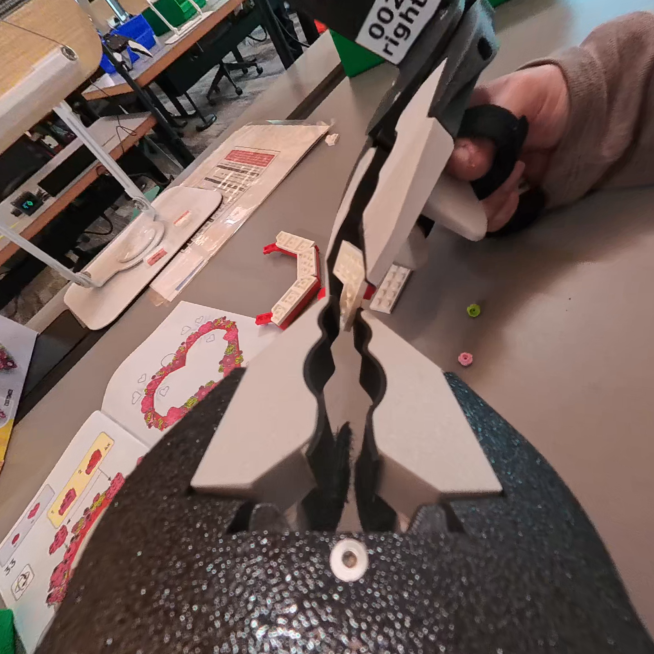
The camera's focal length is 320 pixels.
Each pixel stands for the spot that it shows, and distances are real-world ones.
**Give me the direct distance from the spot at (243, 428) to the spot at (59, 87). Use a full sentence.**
The distance separating the spot at (243, 428) and the spot at (59, 87) is roughly 44.5 cm.

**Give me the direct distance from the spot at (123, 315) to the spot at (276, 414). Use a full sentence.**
The distance separating the spot at (123, 315) and the spot at (276, 414) is roughly 36.3 cm.

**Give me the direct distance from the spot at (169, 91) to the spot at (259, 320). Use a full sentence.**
The distance separating the spot at (169, 91) and the spot at (259, 320) is roughly 171.3 cm.

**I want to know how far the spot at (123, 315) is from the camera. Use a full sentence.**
From where the picture was taken, the spot at (123, 315) is about 37.1 cm away.

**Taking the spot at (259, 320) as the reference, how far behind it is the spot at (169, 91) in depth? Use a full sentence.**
Taking the spot at (259, 320) as the reference, the spot at (169, 91) is farther away by 122.3 cm.

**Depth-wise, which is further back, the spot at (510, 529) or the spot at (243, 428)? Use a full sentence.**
Of the pair the spot at (510, 529) and the spot at (243, 428), the one farther out is the spot at (243, 428).

